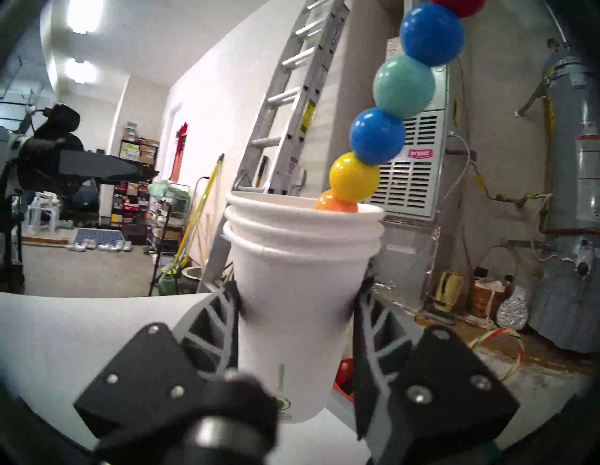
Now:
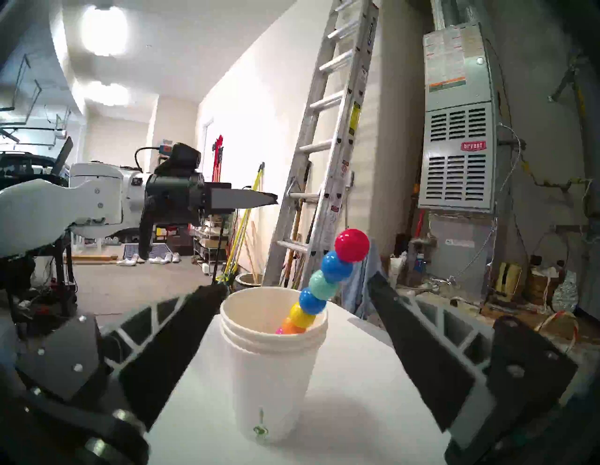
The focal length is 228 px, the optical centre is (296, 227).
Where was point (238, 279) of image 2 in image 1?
[185, 272]
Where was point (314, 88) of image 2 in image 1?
[274, 82]
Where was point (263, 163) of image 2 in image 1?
[222, 155]
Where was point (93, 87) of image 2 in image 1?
[67, 64]
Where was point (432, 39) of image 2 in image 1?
[395, 43]
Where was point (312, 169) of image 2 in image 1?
[268, 165]
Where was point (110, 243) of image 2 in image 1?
[63, 226]
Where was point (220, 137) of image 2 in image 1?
[185, 124]
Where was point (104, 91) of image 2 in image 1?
[76, 69]
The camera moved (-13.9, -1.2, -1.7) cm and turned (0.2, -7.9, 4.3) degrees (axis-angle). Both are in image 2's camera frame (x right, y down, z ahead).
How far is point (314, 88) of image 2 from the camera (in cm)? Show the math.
Match in image 1: (274, 82)
Lens distortion: too large to triangulate
Depth ≈ 148.3 cm
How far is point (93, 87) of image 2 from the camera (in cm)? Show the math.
Match in image 1: (67, 64)
Lens distortion: too large to triangulate
Depth ≈ 387.6 cm
